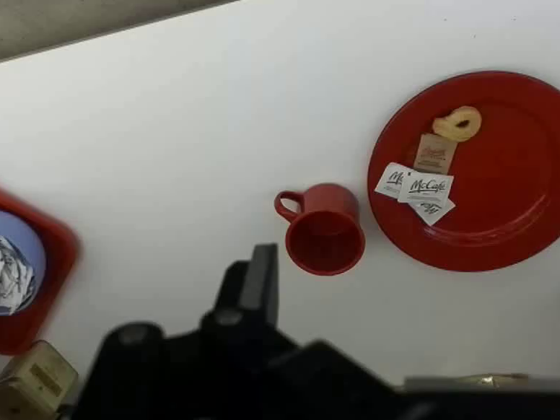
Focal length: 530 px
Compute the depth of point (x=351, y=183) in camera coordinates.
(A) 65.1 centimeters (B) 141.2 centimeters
A
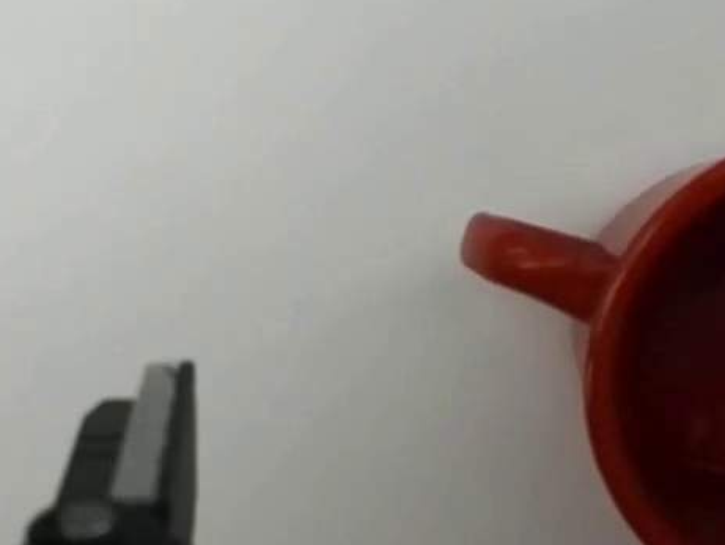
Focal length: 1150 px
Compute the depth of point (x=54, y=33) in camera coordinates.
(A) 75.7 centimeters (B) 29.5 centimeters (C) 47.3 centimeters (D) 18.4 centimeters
B
